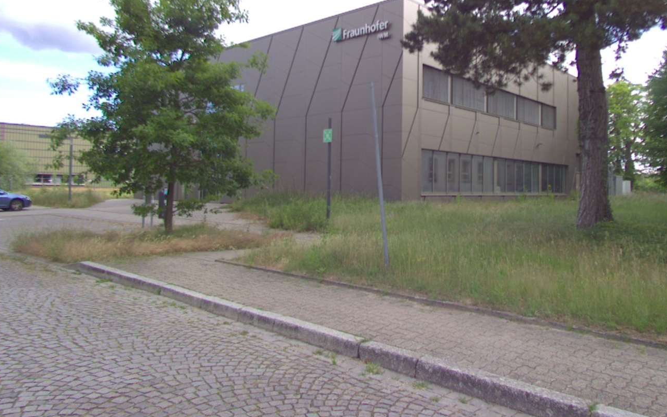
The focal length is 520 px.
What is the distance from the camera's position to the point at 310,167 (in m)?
27.8

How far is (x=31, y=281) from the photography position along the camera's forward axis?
8522 mm

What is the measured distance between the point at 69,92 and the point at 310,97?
55.0 ft

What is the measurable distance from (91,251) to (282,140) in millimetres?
19608

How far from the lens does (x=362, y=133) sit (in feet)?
82.6

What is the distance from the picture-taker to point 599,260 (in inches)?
302

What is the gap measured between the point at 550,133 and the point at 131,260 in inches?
1264

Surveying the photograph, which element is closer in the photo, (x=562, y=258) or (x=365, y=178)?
(x=562, y=258)

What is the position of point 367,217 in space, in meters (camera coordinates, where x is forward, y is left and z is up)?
(16.31, -1.11, -0.26)

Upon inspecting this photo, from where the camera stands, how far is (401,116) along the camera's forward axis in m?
23.4

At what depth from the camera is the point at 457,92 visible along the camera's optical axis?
2696cm

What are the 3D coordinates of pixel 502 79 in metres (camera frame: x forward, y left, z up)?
(10.34, -3.53, 2.61)

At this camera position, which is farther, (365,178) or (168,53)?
(365,178)

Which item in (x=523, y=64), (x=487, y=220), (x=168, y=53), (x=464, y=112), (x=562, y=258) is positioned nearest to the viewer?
(x=562, y=258)

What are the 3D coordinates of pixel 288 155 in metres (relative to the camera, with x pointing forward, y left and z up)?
(29.03, 2.45, 2.92)

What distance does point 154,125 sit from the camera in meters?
11.0

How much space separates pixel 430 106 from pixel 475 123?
4.09 meters

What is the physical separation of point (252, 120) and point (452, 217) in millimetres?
9772

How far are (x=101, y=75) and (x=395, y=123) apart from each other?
13.6 meters

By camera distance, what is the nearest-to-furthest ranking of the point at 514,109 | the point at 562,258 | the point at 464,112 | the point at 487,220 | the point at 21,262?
the point at 562,258, the point at 21,262, the point at 487,220, the point at 464,112, the point at 514,109

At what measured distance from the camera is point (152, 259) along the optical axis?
10295mm

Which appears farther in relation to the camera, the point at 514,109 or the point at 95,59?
the point at 514,109

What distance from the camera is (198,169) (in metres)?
13.7
